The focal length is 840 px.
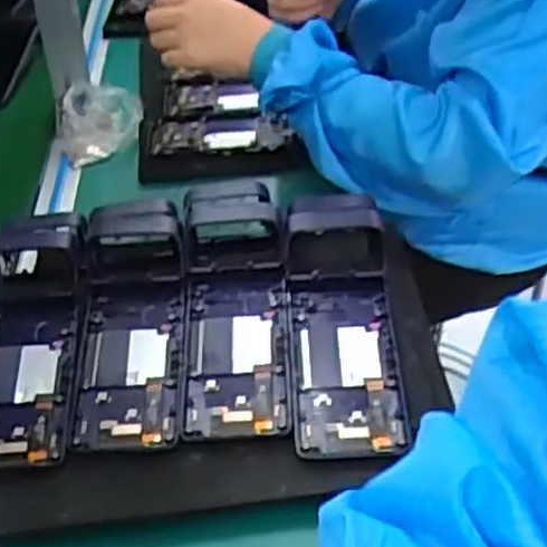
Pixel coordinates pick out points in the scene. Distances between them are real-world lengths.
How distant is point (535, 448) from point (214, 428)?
1.029 ft

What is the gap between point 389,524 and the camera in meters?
0.330

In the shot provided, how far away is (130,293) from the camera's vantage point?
2.290 ft

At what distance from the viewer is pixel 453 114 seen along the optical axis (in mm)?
780

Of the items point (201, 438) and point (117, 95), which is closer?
point (201, 438)

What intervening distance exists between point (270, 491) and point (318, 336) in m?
0.149

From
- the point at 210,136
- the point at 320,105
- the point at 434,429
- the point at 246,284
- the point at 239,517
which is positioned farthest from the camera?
the point at 210,136

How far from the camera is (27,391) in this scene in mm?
630

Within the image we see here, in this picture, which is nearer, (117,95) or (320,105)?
(320,105)

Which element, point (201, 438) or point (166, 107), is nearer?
point (201, 438)

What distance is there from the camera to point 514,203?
102.5 centimetres

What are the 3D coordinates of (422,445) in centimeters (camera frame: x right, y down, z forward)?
(6.1, 7.1, 34.4)

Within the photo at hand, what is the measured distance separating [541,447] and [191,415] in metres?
0.331

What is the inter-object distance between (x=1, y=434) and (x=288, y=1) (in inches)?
22.77

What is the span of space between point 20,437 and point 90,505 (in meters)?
0.079

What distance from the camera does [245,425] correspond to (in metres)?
0.603

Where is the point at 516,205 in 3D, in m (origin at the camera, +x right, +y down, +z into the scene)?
(0.292, -0.081, 1.032)

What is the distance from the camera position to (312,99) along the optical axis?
82.6cm

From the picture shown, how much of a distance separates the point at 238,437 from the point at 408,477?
0.910ft

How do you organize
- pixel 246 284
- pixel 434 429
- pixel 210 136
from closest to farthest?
1. pixel 434 429
2. pixel 246 284
3. pixel 210 136

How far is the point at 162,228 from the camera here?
2.331 ft

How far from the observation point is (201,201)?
786 mm

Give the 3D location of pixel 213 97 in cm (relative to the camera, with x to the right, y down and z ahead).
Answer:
(-7.3, -21.3, 102.7)
